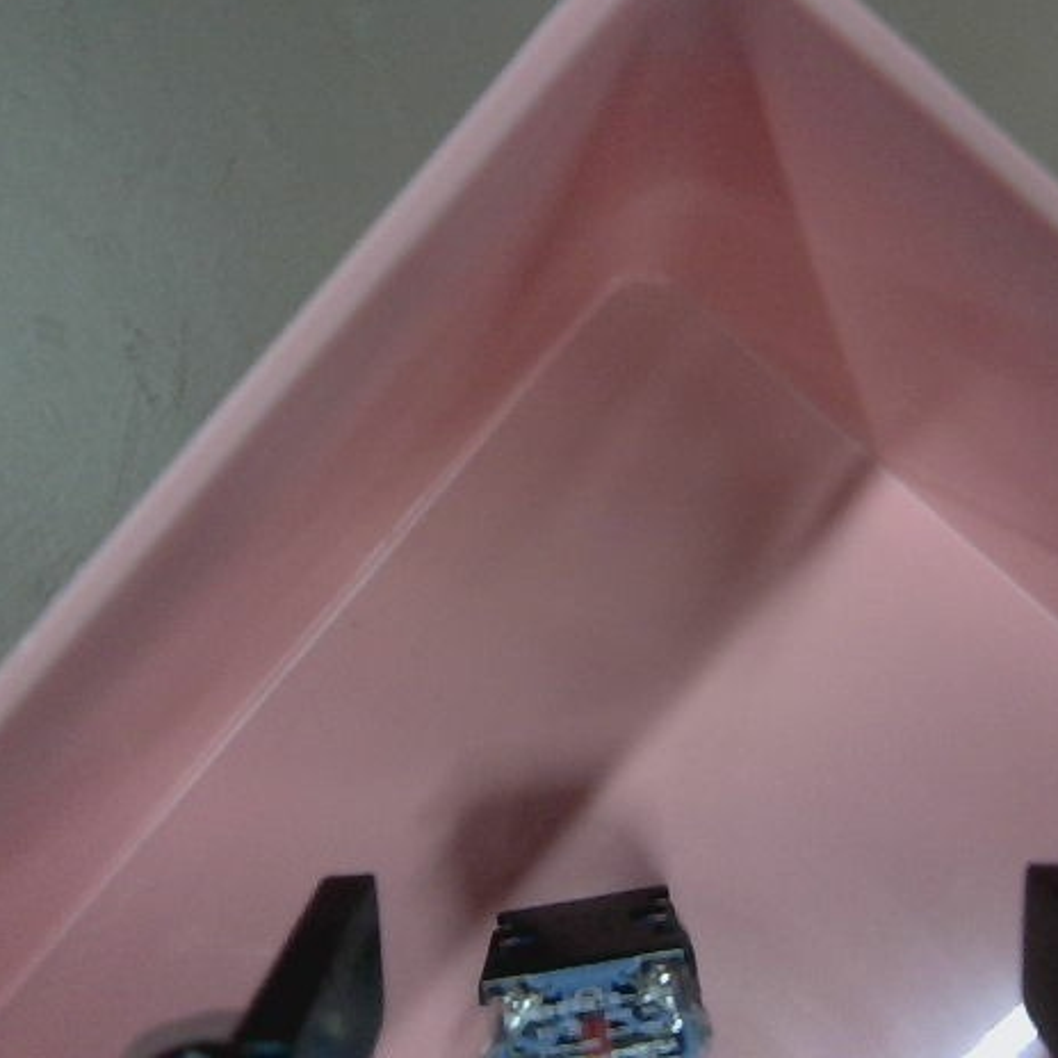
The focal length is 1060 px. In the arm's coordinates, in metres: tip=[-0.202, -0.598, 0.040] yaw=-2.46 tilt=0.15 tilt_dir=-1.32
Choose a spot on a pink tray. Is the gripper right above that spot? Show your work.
Pink tray: at (739, 509)
Where the gripper would land: (670, 832)
Gap right in the picture ≈ 0.014 m
Gap up in the picture ≈ 0.060 m
Picture right, in the arm's axes = (cos(yaw), sin(yaw)) = (cos(-2.46), sin(-2.46)) = (-0.777, -0.630)
Picture up, in the arm's axes = (-sin(yaw), cos(yaw)) = (0.630, -0.777)
Move = gap right · picture right + gap up · picture up = 0.014 · (-0.777, -0.630) + 0.060 · (0.630, -0.777) = (0.027, -0.055) m
New position = tip + move = (-0.202, -0.598) + (0.027, -0.055) = (-0.175, -0.653) m
Length of the move = √(0.027² + (-0.055)²) = 0.061 m
Lined up (within 0.02 m)? 0.061 ≥ 0.02, so no
